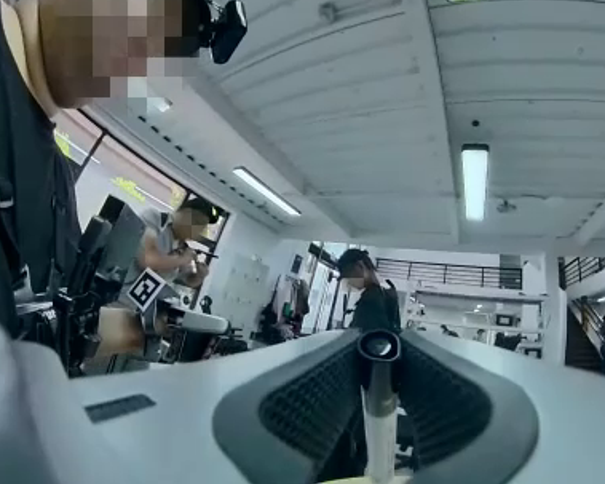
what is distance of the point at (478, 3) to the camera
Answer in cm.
It's roughly 65.9 cm from the lens.

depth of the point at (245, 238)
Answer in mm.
The camera is 4962 mm from the point at (245, 238).

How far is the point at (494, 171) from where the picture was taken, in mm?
It's roughly 1760 mm from the lens.

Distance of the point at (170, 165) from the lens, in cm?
Looks like 381.1 cm.

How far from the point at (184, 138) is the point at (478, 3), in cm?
Around 362.5 cm, point to point.

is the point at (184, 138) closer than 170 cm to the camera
No.

